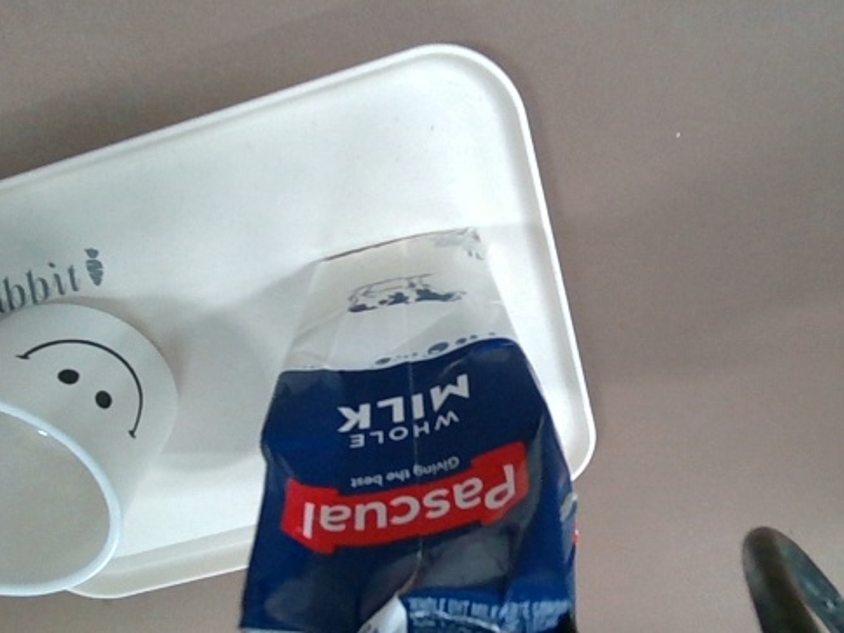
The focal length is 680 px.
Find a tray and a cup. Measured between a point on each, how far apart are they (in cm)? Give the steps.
Tray: pixel (337, 171), depth ≈ 27.3 cm
Cup: pixel (23, 468), depth ≈ 28.2 cm
Gap across the image ≈ 18.1 cm
Depth gap = 28.2 - 27.3 = 0.9 cm
Distance = √(gap across the image² + depth gap²) = √(18.1² + 0.9²) = 18.1 cm
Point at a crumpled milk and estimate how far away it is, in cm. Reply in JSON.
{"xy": [407, 485], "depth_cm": 14.8}
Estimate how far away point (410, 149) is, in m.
0.269
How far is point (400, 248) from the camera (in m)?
0.286
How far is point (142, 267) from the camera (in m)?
0.288
